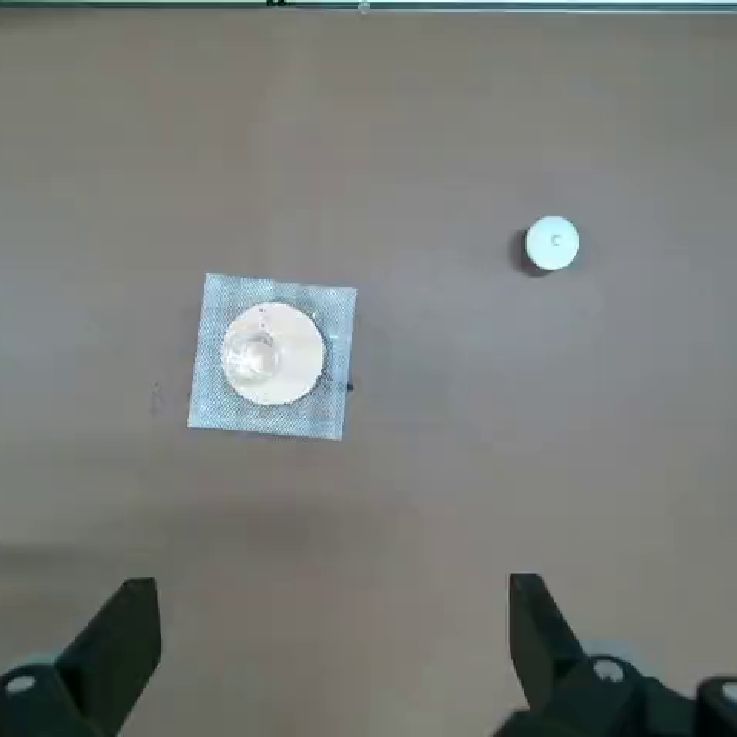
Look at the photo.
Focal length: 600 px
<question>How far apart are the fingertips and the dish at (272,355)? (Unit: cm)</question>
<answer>33.8cm</answer>
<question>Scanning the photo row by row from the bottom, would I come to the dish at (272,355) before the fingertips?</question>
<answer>no</answer>
